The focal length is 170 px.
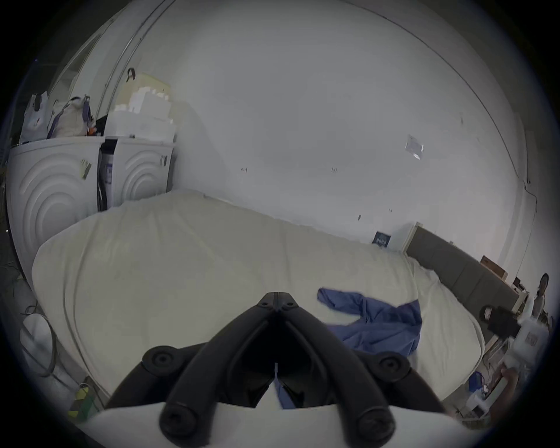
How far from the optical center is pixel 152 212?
60.7 centimetres

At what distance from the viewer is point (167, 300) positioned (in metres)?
0.294

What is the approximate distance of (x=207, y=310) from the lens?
317 mm

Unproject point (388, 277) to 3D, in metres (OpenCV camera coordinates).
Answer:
(0.554, 0.274, 0.707)

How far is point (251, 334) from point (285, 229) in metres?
0.903

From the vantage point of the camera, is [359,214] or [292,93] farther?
[359,214]

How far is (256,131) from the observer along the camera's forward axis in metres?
1.096

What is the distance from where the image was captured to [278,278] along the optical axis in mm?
508

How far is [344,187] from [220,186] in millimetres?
970

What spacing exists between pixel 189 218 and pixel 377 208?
53.27 inches

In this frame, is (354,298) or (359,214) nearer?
(354,298)

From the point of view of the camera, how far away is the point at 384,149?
1.082 meters

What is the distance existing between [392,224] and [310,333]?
1.562m

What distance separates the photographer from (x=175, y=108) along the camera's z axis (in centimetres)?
101.7

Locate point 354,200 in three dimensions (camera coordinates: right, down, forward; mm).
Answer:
(589, -192, 1223)

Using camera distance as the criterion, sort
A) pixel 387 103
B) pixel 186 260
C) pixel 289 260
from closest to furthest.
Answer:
pixel 186 260, pixel 289 260, pixel 387 103

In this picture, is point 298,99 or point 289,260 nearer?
point 289,260

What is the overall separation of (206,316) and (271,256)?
0.357 metres

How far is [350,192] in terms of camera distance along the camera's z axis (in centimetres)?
120.6

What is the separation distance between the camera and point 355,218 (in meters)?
1.263

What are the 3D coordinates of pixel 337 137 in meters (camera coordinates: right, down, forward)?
(0.427, -0.651, 1.084)

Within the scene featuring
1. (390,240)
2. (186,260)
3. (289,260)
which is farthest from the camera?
(390,240)

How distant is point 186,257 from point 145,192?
0.814 metres
